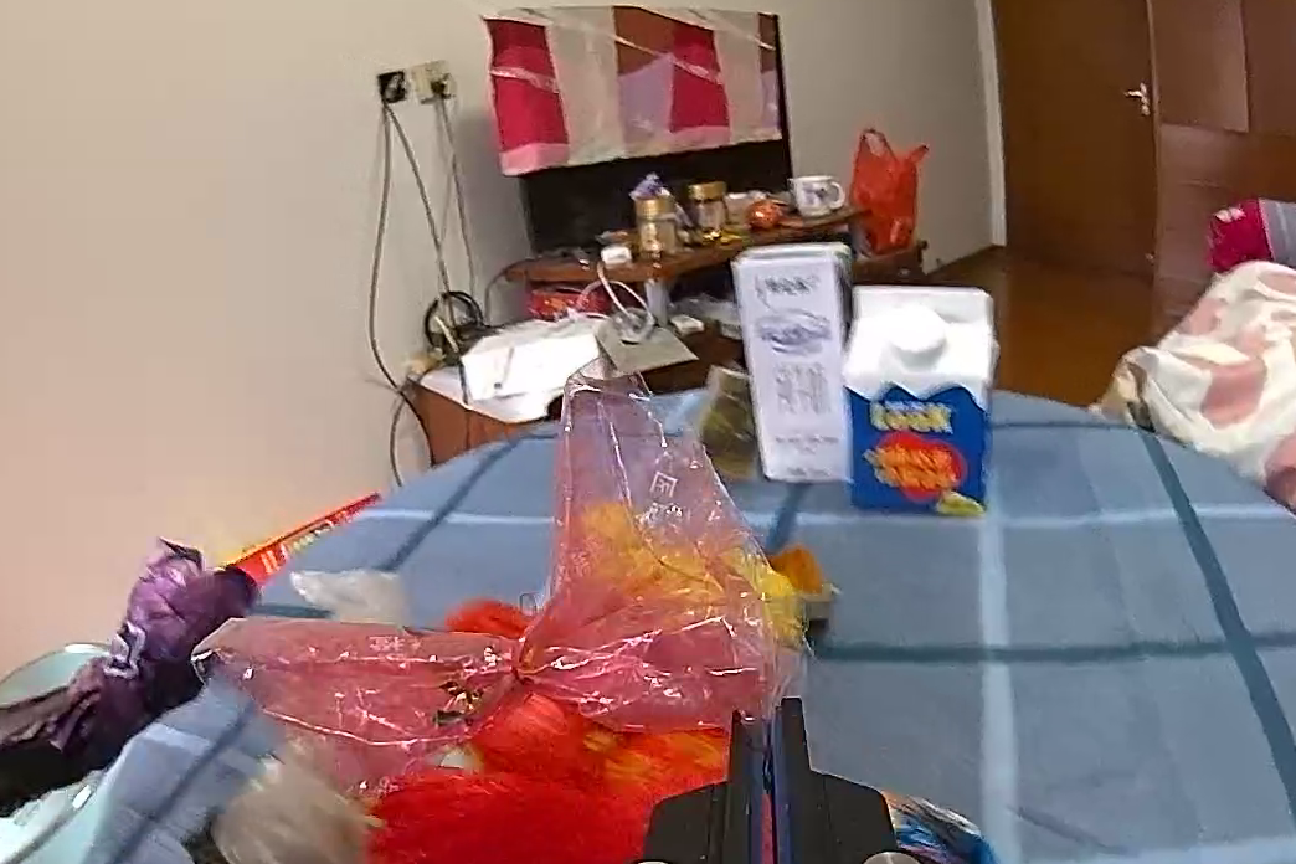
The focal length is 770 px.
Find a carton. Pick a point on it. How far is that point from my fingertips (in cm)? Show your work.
Where the fingertips would meet: at (758, 748), depth: about 12.9 cm
Carton: at (924, 346), depth: about 35.3 cm
Ahead = object depth - fingertip depth = 35.3 - 12.9 = 22.4 cm
Right of the fingertips: about 8.1 cm
Down from the fingertips: about -12.7 cm
Distance = sqrt(ahead^2 + right^2 + down^2) = sqrt(22.4^2 + 8.1^2 + (-12.7)^2) = 27.0 cm
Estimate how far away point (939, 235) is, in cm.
331.1
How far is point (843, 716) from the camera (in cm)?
27.5
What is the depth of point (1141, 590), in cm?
30.7
